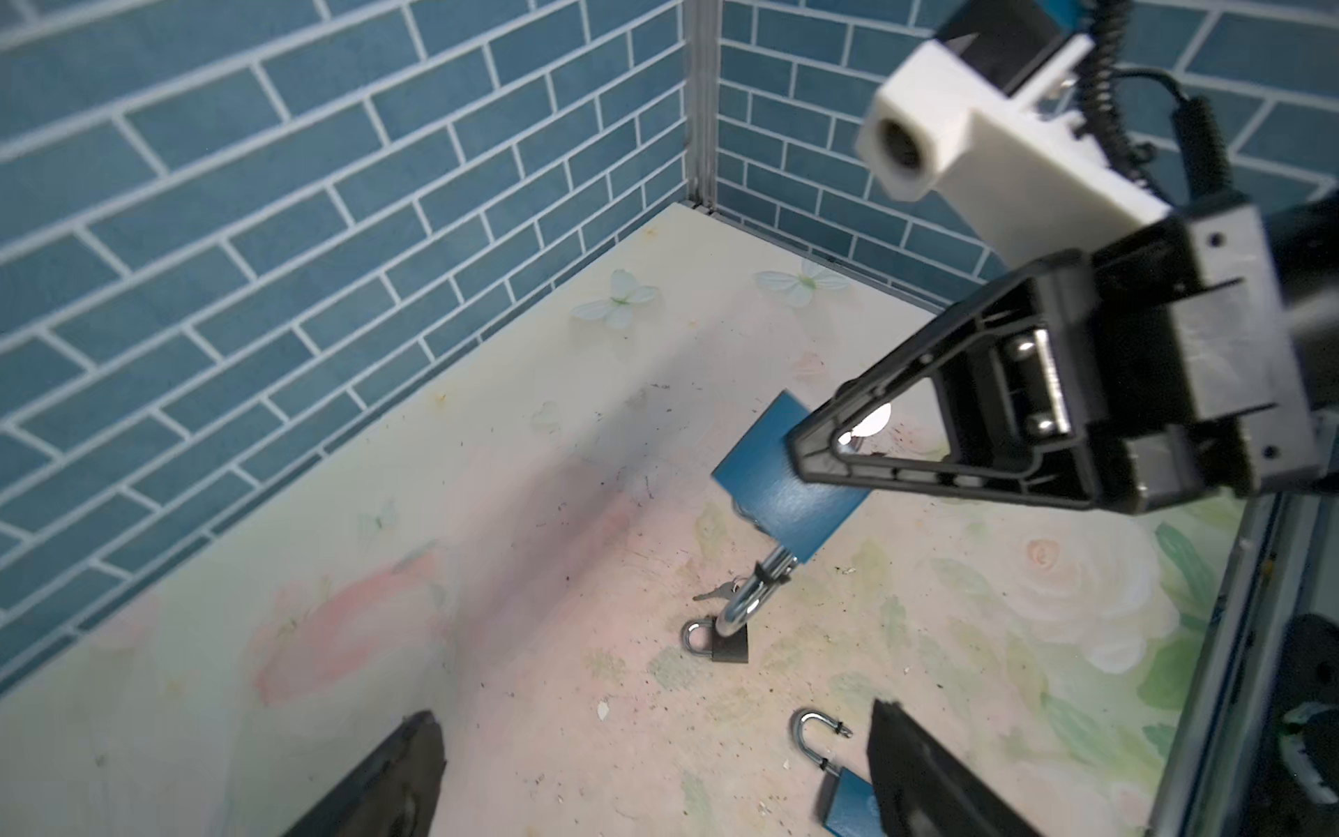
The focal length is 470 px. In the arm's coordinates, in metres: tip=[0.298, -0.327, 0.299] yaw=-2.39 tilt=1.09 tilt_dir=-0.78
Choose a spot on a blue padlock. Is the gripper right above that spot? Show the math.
Blue padlock: pixel (853, 806)
Spot straight below the gripper: (678, 796)
Error right in the picture ≈ 0.116 m
Error up in the picture ≈ -0.008 m
Picture right, in the arm's axes = (cos(yaw), sin(yaw)) = (cos(-2.39), sin(-2.39)) = (-0.731, -0.683)
Picture up, in the arm's axes = (-sin(yaw), cos(yaw)) = (0.683, -0.731)
Move = error right × picture right + error up × picture up = 0.116 × (-0.731, -0.683) + (-0.008) × (0.683, -0.731) = (-0.090, -0.073) m
Target = tip + move = (0.298, -0.327) + (-0.090, -0.073) = (0.208, -0.400) m
Distance to move = √((-0.090)² + (-0.073)²) = 0.116 m
Lined up (within 0.02 m)? 0.116 ≥ 0.02, so no
